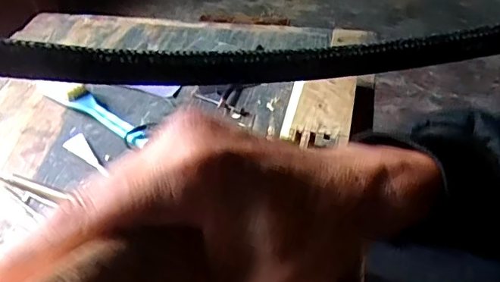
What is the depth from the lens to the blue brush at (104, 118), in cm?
63.6
